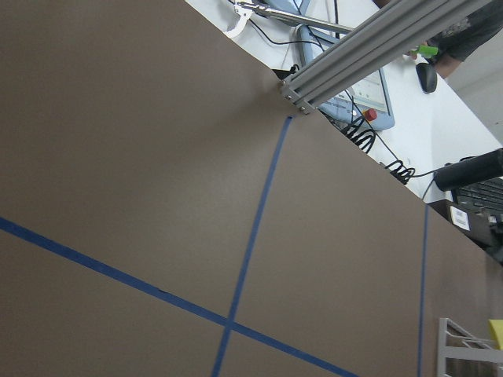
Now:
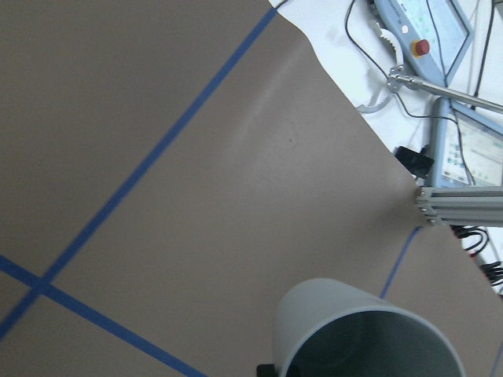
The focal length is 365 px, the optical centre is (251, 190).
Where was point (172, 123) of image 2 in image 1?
out of view
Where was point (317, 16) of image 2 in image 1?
out of view
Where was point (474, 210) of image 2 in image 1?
[326, 78]
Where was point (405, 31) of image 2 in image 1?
out of view
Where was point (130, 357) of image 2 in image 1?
out of view
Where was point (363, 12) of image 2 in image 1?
out of view
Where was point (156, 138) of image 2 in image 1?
out of view
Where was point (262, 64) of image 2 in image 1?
out of view
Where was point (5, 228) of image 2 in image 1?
out of view
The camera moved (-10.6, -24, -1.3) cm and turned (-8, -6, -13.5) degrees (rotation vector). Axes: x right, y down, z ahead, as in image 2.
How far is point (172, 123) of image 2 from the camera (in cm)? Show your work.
In image 1: out of view, so can't triangulate
Estimated depth ≈ 38.1 cm
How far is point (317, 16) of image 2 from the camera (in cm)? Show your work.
In image 1: out of view, so can't triangulate
Estimated depth ≈ 62.6 cm
